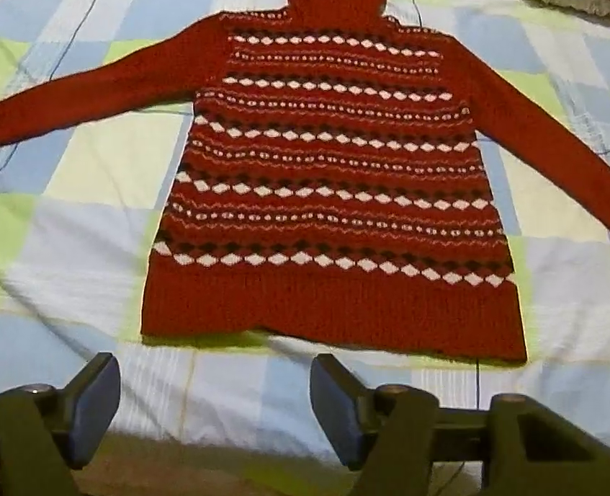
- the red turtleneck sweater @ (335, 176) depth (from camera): 63.3 cm.
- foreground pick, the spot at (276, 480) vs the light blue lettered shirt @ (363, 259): No light blue lettered shirt in view.
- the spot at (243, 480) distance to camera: 48.3 cm.
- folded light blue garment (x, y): Not found.
